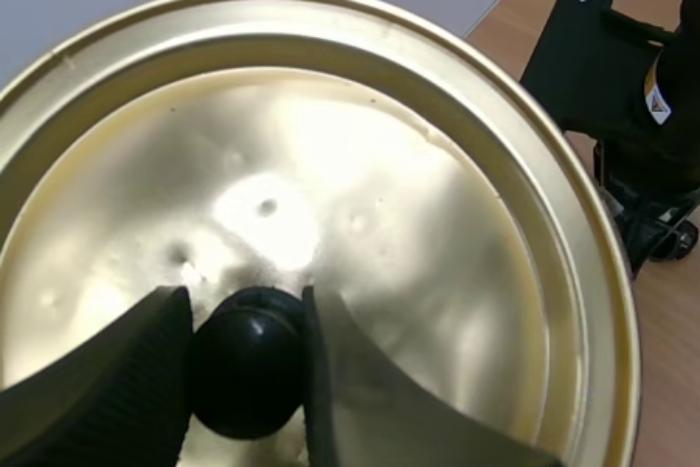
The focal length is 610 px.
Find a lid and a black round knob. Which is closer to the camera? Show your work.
Lid: pixel (224, 138), depth ≈ 15.1 cm
Black round knob: pixel (244, 366), depth ≈ 11.4 cm
Depths: 11.4 < 15.1
Closer: black round knob
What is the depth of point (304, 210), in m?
0.148
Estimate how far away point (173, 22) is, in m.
0.149
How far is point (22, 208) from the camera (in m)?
0.148
